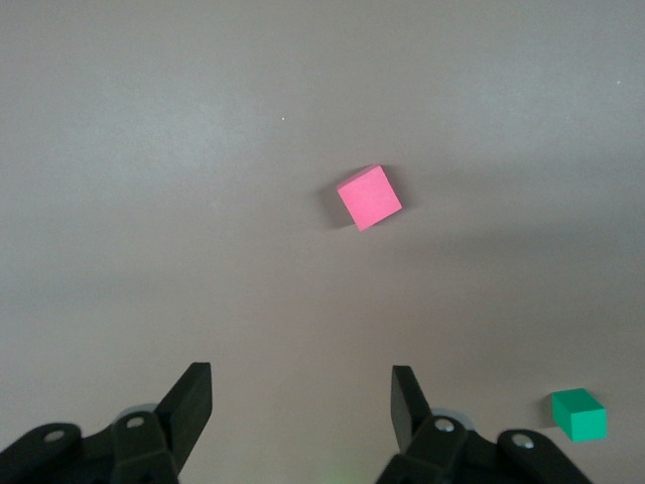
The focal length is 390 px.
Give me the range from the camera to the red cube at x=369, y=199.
47.2 cm
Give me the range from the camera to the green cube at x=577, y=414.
55.4 cm
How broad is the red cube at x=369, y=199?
6.3 cm
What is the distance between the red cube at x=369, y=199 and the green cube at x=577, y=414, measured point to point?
43.7 cm
